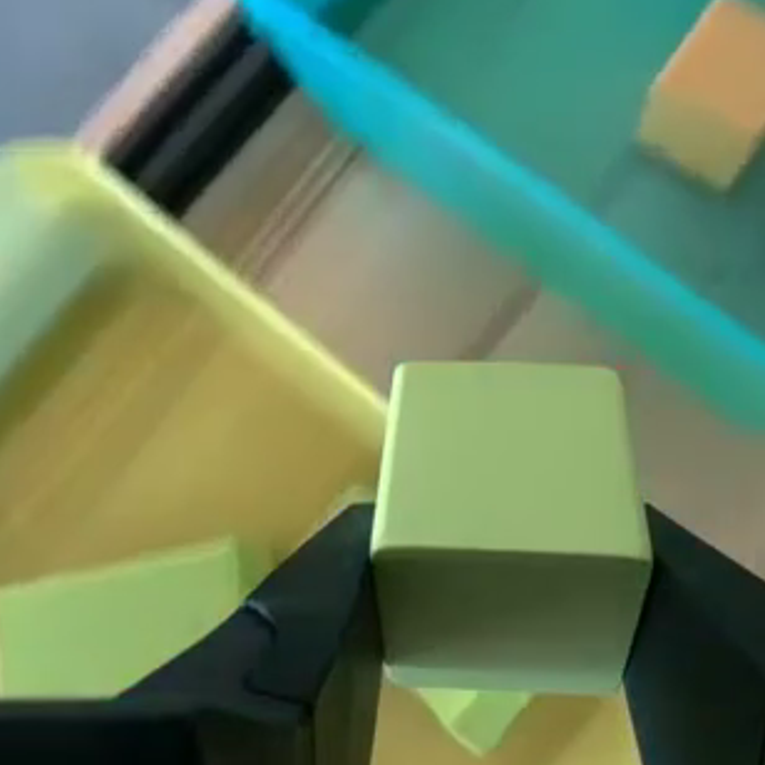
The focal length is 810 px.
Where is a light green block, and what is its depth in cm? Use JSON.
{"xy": [507, 515], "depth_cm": 8.7}
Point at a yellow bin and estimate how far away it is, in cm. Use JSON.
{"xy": [55, 411], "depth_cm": 22.2}
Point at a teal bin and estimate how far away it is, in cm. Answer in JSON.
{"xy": [475, 55], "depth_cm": 23.2}
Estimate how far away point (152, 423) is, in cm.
22.1
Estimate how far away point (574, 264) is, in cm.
18.2
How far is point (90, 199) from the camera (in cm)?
18.2
